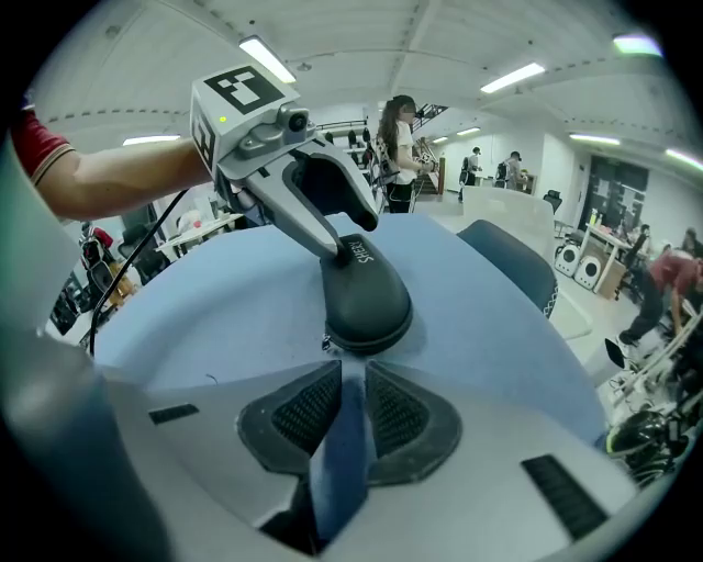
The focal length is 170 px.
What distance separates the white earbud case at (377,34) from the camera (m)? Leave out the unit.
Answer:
not in view
Tell me how far into the scene the case at (367,302) sits, measured from the camera. Answer in m. Leave out the unit.
Answer:
0.120
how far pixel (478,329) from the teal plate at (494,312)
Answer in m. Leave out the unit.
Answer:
no teal plate in view
depth from camera for pixel (286,160)
Answer in m. Leave out the unit.
Answer:
0.119
Say the depth of pixel (243,183). Answer in m. Leave out the unit.
Answer:
0.106
